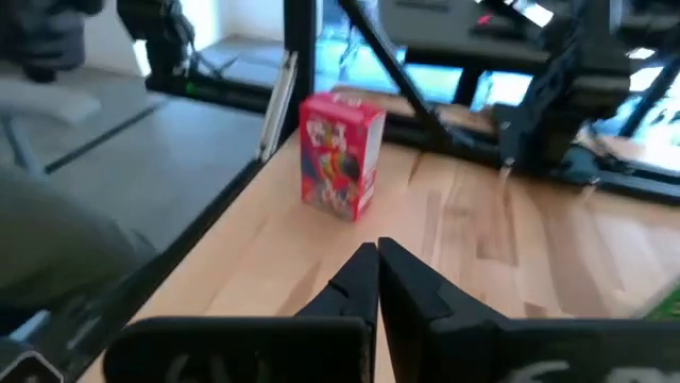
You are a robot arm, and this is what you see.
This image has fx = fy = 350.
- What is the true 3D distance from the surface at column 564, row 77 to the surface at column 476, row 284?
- Best guess: 26.4 centimeters.
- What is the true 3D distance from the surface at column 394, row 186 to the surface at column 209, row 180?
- Best guess: 143.3 centimeters.
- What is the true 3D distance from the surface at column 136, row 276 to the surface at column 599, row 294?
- Best guess: 43.4 centimeters.
